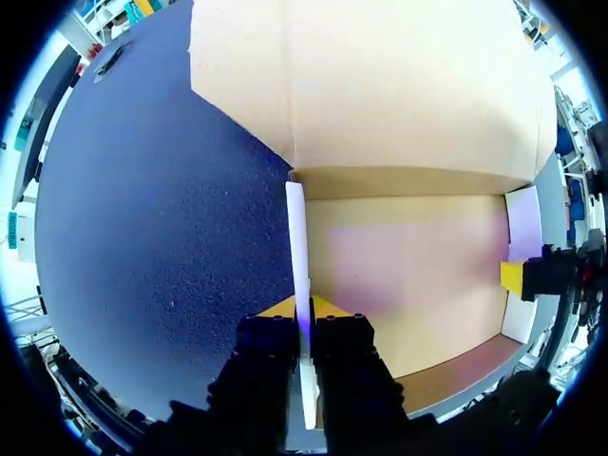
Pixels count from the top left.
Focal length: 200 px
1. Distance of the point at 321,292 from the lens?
Approximately 10.8cm.
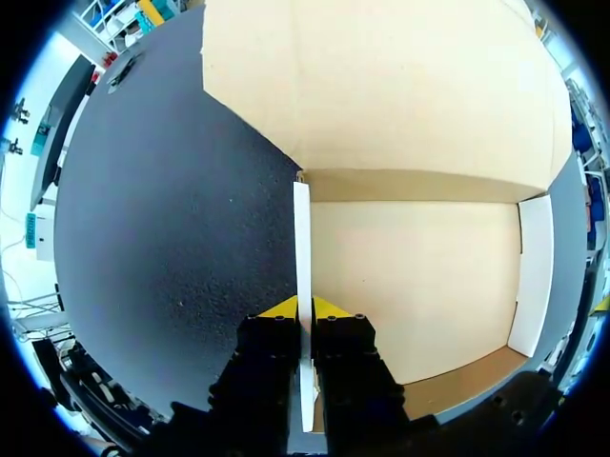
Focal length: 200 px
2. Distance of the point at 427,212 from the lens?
Approximately 10.7cm.
